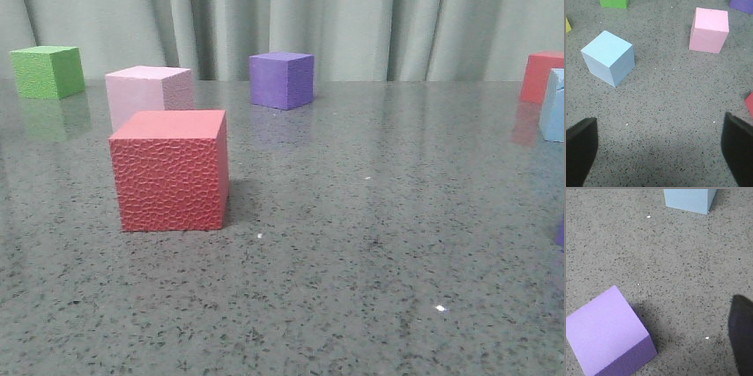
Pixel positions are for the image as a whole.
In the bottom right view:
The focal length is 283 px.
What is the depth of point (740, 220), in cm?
36.9
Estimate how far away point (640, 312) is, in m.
0.317
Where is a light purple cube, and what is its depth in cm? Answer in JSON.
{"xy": [609, 342], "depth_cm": 24.3}
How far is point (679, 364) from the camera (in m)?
0.279
